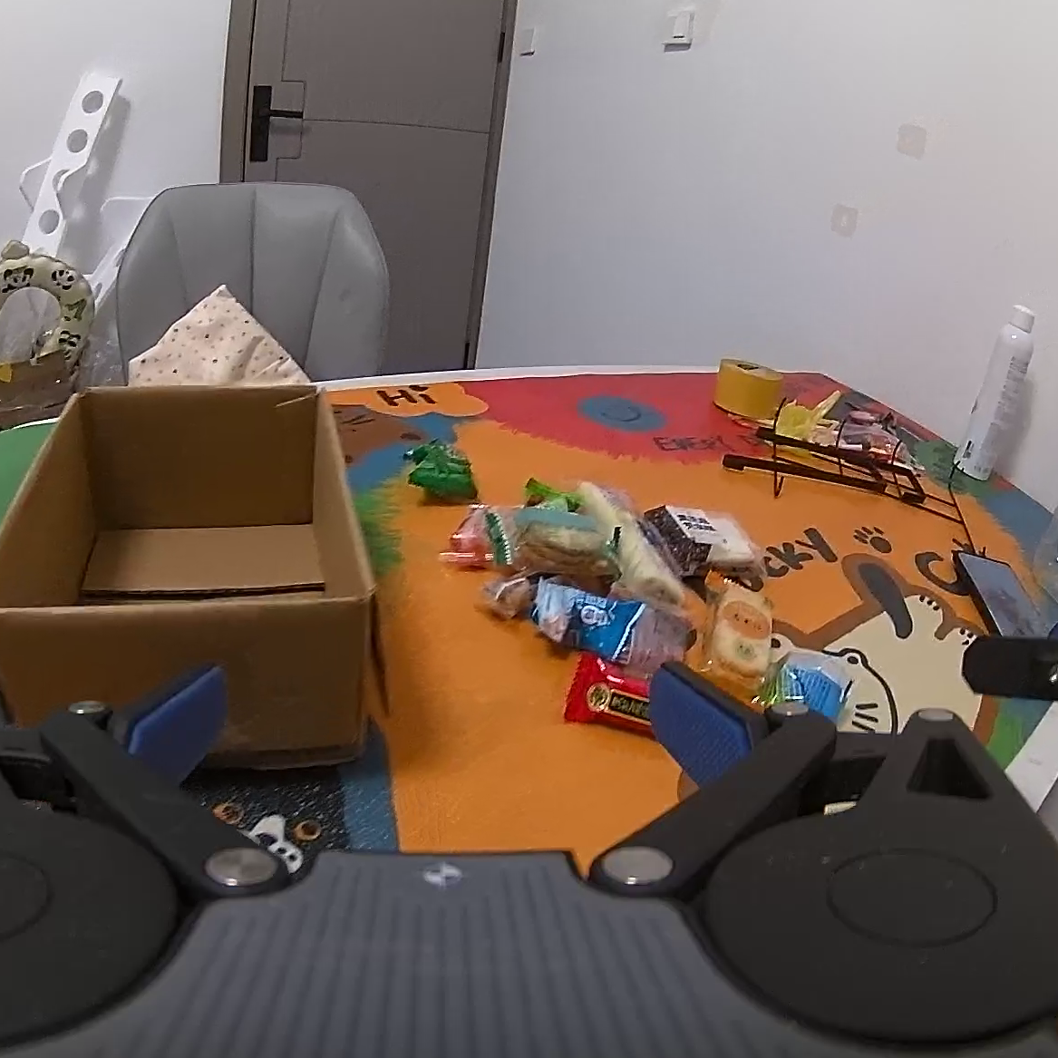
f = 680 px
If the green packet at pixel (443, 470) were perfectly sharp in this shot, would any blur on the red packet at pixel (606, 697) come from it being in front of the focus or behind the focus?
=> in front of the focus
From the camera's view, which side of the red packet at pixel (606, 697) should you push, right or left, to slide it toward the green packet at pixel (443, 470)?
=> right
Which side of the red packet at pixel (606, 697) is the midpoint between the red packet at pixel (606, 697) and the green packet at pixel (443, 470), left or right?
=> left
